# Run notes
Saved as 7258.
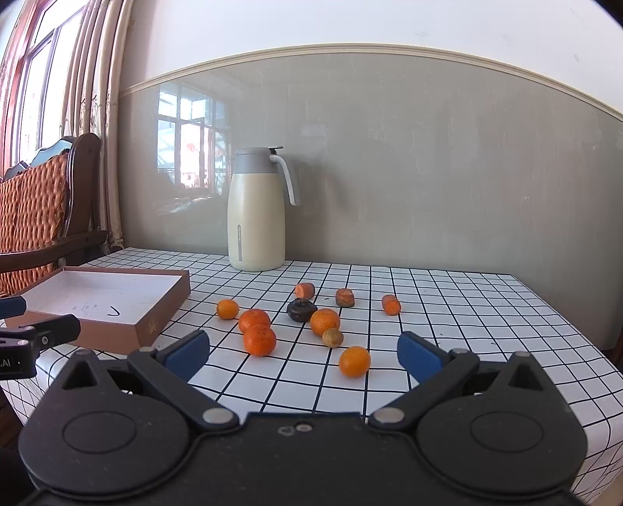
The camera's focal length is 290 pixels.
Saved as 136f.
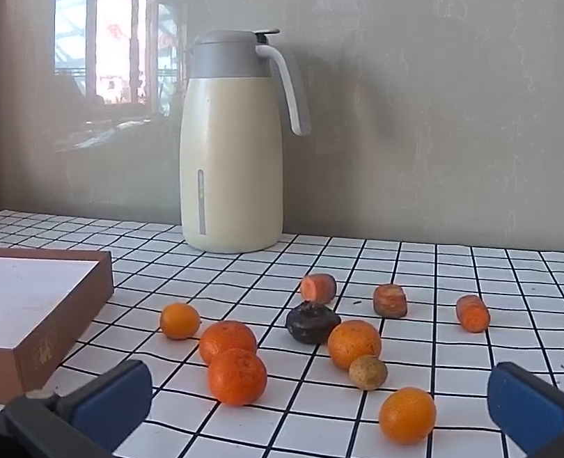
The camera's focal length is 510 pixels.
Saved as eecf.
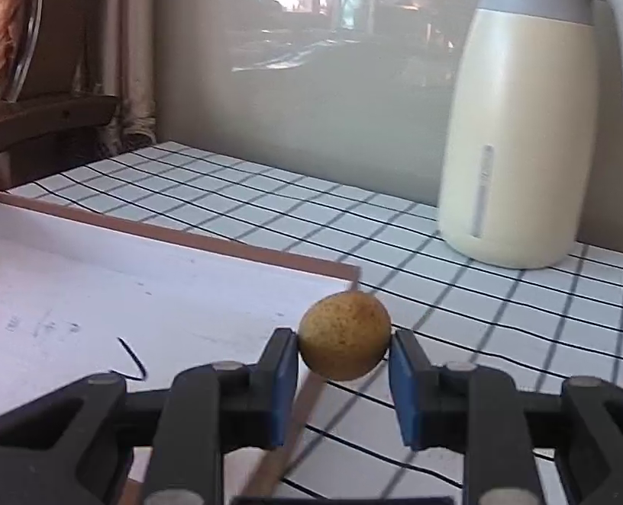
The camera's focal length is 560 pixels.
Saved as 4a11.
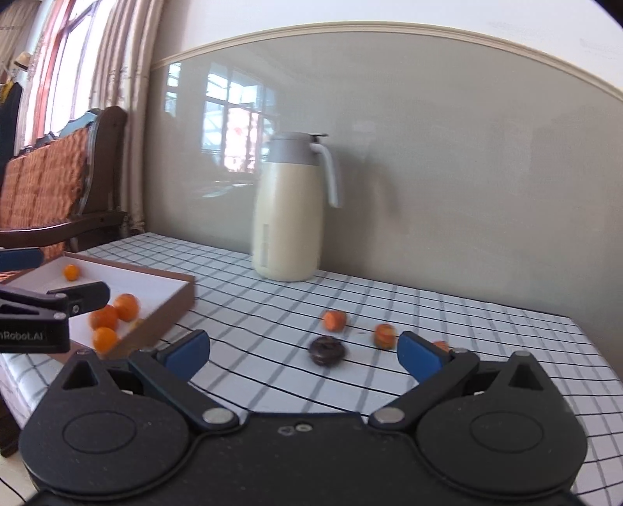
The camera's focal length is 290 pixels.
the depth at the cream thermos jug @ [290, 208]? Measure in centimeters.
50.1 cm
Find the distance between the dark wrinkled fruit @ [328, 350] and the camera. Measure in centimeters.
31.1 cm
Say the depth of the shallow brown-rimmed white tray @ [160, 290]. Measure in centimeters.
41.9 cm
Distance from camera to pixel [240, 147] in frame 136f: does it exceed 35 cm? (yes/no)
Yes
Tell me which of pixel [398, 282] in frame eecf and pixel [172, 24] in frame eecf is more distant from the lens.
Pixel [172, 24] in frame eecf
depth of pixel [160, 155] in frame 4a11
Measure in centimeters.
76.1 cm
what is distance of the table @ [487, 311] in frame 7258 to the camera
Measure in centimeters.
43.7 cm
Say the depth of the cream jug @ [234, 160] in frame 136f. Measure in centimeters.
61.8 cm
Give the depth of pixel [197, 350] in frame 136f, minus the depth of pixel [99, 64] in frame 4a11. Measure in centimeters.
-24.4 cm
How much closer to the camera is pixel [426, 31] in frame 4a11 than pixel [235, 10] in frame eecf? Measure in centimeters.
28.4 cm
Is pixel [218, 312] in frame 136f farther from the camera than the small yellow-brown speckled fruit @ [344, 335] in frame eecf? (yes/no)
Yes
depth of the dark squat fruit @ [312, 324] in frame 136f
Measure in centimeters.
41.7 cm
